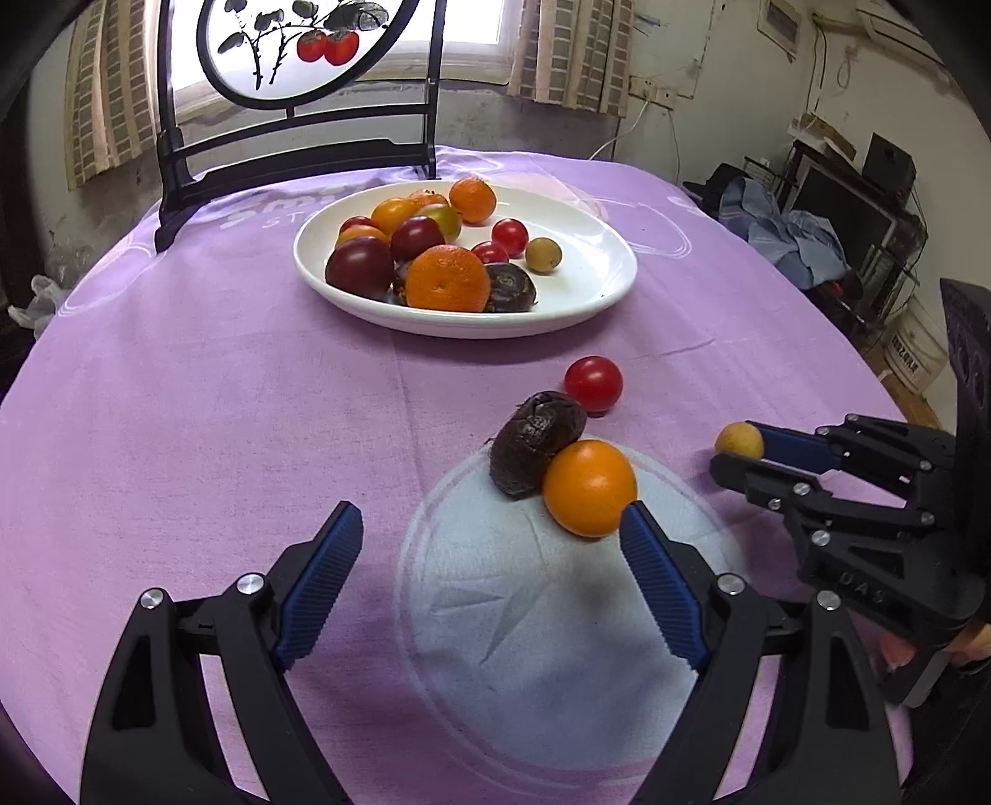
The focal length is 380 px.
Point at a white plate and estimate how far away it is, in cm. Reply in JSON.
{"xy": [596, 272], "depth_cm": 27.6}
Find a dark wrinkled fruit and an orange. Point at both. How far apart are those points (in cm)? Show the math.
Dark wrinkled fruit: pixel (549, 420), depth ≈ 14.2 cm
Orange: pixel (589, 482), depth ≈ 13.5 cm
Gap in the image plane ≈ 2.7 cm
Depth gap = 14.2 - 13.5 = 0.7 cm
Distance = sqrt(gap in the image plane^2 + depth gap^2) = sqrt(2.7^2 + 0.7^2) = 2.8 cm
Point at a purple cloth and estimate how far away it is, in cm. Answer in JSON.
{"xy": [194, 412], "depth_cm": 16.3}
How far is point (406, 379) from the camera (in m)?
0.20
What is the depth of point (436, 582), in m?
0.13
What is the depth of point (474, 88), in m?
0.77
